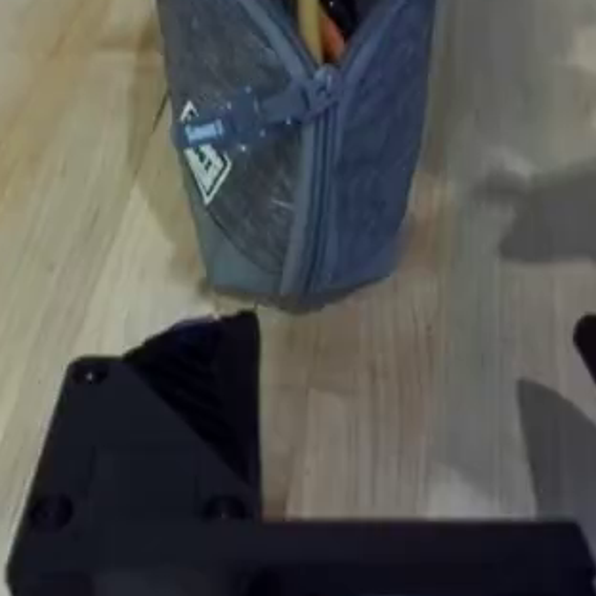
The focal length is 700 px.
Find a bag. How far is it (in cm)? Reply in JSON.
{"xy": [298, 132], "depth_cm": 22.1}
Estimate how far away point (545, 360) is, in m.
0.262
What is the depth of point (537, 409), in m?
0.252
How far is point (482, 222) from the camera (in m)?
0.295
